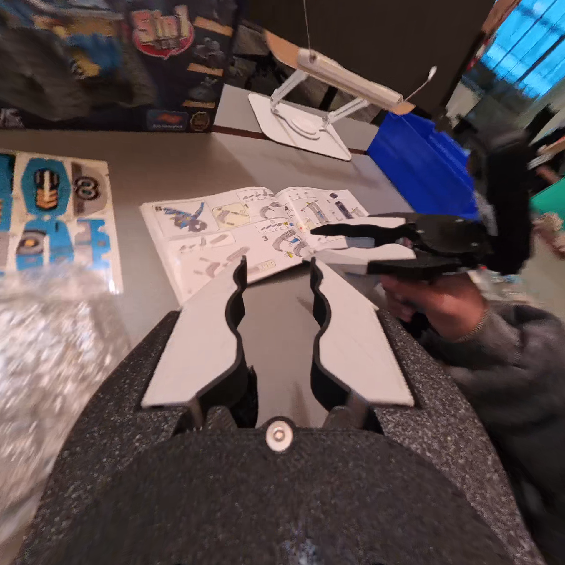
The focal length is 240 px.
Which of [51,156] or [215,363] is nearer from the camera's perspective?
[215,363]

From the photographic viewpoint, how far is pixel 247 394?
20.0 centimetres

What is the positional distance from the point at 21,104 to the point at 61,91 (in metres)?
0.037

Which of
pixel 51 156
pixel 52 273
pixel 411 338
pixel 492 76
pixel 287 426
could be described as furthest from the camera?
pixel 492 76

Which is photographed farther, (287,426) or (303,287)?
(303,287)

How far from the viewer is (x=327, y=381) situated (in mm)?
71

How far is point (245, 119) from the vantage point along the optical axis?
17.57 inches

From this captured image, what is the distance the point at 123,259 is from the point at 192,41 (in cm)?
25.3

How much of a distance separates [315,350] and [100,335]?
141 mm

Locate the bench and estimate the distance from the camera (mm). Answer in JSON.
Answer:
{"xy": [171, 159], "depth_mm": 312}

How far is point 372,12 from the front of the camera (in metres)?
0.343

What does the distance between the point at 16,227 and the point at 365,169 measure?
58.4 cm

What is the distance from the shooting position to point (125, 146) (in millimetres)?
291

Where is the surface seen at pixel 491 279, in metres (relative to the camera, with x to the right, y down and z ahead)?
(0.437, -0.007, 0.496)

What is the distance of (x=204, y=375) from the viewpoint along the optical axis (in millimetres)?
68

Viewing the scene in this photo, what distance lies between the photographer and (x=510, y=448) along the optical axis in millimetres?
244

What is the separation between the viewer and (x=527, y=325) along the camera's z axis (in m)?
0.232

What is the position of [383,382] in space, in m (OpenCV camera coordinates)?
(0.029, 0.028, 0.067)
